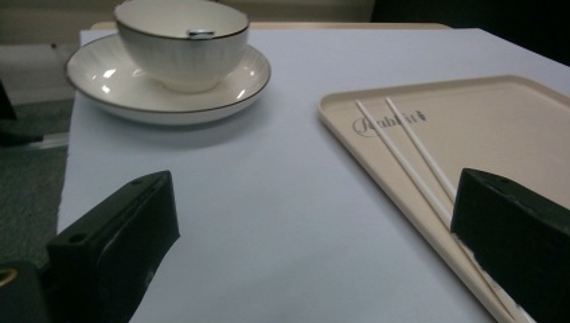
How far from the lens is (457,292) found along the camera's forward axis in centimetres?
17.7

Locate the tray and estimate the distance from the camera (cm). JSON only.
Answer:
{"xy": [524, 127], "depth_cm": 34.4}

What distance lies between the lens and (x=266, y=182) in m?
0.22

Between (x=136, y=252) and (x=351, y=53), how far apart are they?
44.1 centimetres

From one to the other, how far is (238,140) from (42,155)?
3.940 ft

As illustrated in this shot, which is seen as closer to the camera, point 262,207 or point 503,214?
point 503,214

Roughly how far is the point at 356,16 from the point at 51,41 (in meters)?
1.59

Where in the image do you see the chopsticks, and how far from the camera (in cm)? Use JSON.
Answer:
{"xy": [403, 158], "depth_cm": 26.4}

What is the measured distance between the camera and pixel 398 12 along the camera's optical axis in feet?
4.83

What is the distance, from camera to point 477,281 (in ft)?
0.57

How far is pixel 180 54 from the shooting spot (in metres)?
0.23

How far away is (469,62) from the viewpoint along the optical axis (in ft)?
1.61

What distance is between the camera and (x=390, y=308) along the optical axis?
0.17m

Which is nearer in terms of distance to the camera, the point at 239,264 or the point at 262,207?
the point at 239,264

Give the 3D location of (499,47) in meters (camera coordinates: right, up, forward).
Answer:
(0.432, 0.230, 0.584)

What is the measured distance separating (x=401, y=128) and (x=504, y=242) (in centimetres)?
24.4

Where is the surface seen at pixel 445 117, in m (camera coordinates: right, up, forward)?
(0.183, 0.050, 0.332)

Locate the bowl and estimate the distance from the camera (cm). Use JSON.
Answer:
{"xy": [182, 46], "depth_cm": 22.4}

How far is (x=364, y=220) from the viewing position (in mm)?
209

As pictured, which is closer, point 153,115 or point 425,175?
point 153,115
